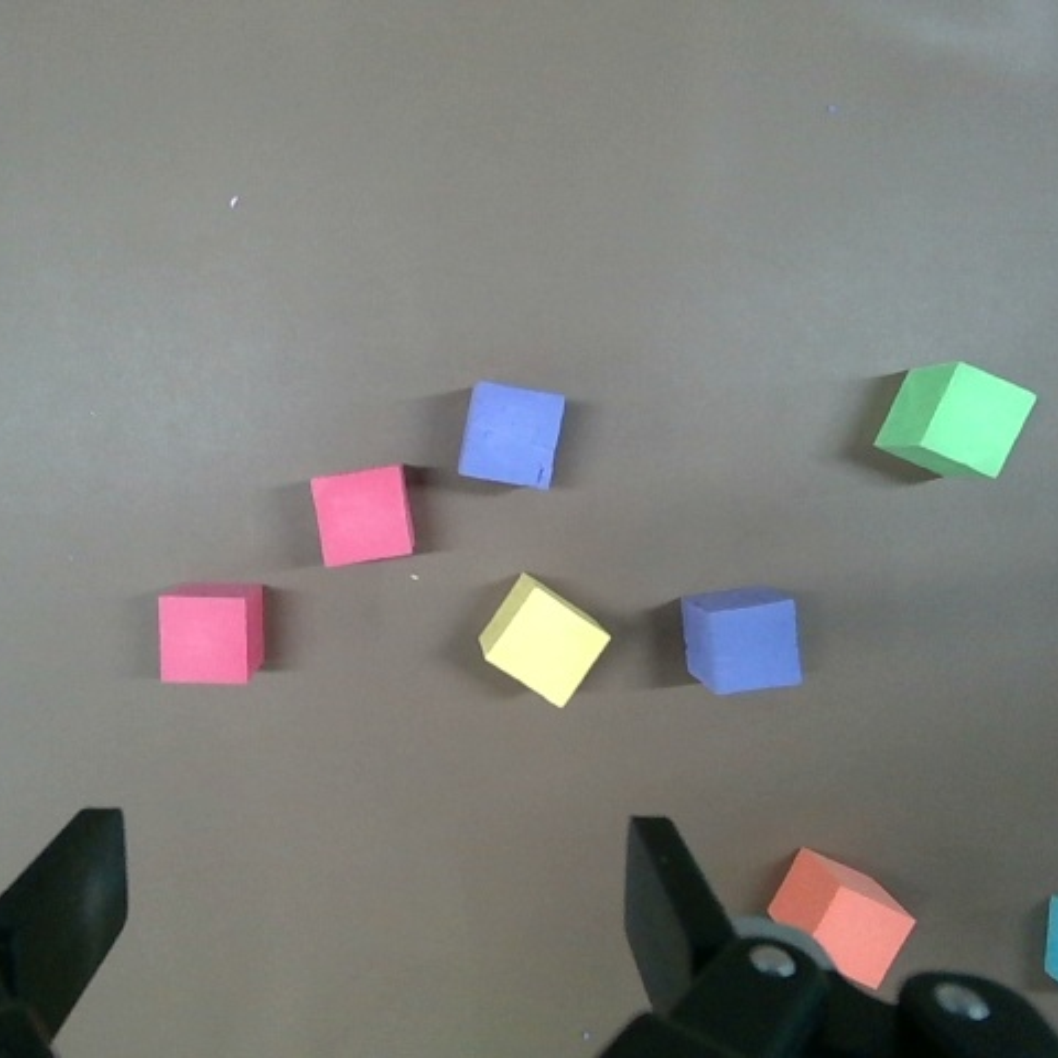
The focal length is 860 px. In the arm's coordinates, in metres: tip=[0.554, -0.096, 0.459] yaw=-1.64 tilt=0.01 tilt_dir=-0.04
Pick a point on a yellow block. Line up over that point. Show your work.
Yellow block: pixel (543, 640)
Spot straight below the gripper: (417, 574)
Gap right in the image ≈ 0.084 m
Gap up in the image ≈ -0.039 m
Image right, in the arm's axes = (cos(yaw), sin(yaw)) = (cos(-1.64), sin(-1.64)) = (-0.069, -0.998)
Image up, in the arm's axes = (-sin(yaw), cos(yaw)) = (0.998, -0.069)
Move = gap right * image right + gap up * image up = 0.084 * (-0.069, -0.998) + (-0.039) * (0.998, -0.069) = (-0.045, -0.081) m
Target = tip + move = (0.554, -0.096) + (-0.045, -0.081) = (0.509, -0.177) m
Distance to move = sqrt((-0.045)^2 + (-0.081)^2) = 0.093 m
Lined up already (within 0.02 m)? 0.093 >= 0.02, so no
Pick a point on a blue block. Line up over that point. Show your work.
Blue block: pixel (514, 424)
Spot straight below the gripper: (417, 574)
Gap right in the image ≈ 0.066 m
Gap up in the image ≈ 0.105 m
Image right, in the arm's axes = (cos(yaw), sin(yaw)) = (cos(-1.64), sin(-1.64)) = (-0.069, -0.998)
Image up, in the arm's axes = (-sin(yaw), cos(yaw)) = (0.998, -0.069)
Move = gap right * image right + gap up * image up = 0.066 * (-0.069, -0.998) + 0.105 * (0.998, -0.069) = (0.100, -0.073) m
Target = tip + move = (0.554, -0.096) + (0.100, -0.073) = (0.654, -0.169) m
Distance to move = sqrt(0.100^2 + (-0.073)^2) = 0.124 m
Lined up already (within 0.02 m)? 0.124 >= 0.02, so no
